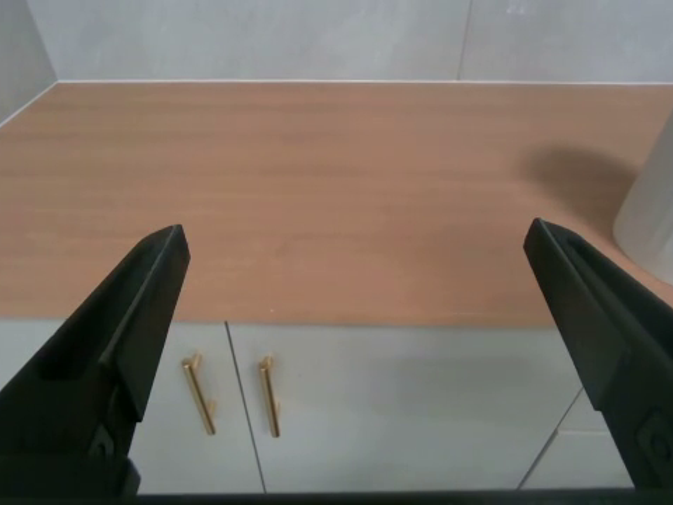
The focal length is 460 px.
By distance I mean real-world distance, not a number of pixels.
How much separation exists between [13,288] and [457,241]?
17.89 inches

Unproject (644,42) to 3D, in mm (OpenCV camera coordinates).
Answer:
(548, -374, 824)

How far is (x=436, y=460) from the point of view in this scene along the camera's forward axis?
651 mm

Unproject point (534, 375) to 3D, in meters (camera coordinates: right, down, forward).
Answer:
(0.211, 0.131, 0.488)

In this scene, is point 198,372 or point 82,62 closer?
point 198,372

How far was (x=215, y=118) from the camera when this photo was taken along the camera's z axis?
2.405 feet

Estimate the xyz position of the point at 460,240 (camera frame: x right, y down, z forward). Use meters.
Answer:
(0.134, -0.013, 0.502)

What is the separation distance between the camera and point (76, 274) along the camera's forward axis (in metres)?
0.448

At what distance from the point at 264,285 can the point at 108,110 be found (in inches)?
20.45

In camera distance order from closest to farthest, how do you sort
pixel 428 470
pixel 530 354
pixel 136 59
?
pixel 530 354 < pixel 428 470 < pixel 136 59

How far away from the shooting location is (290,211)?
21.14 inches

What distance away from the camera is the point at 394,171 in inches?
24.16

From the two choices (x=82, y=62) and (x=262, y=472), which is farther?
(x=82, y=62)

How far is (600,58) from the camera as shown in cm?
84.0

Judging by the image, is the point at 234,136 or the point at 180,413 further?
the point at 234,136

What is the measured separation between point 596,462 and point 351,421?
0.384 meters

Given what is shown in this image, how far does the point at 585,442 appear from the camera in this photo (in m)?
0.614

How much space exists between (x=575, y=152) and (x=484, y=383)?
1.254ft

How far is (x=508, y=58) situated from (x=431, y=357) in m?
0.639

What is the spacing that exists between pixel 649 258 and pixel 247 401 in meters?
0.452

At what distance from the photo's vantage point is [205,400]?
0.523m

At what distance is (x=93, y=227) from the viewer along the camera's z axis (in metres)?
0.506

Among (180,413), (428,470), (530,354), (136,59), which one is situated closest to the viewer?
(530,354)
